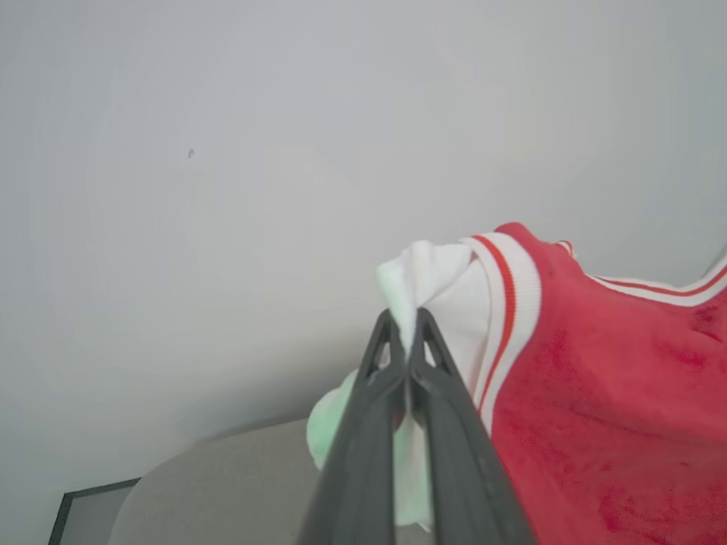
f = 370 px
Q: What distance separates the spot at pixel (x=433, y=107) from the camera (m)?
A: roughly 0.346 m
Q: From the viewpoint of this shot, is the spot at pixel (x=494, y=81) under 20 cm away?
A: no
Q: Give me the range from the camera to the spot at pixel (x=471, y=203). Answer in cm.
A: roughly 42.6 cm
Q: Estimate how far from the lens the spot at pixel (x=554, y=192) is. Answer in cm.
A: roughly 42.9 cm
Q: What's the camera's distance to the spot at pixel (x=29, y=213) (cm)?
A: roughly 38.0 cm
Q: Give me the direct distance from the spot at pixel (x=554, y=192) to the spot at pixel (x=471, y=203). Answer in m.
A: roughly 0.108 m
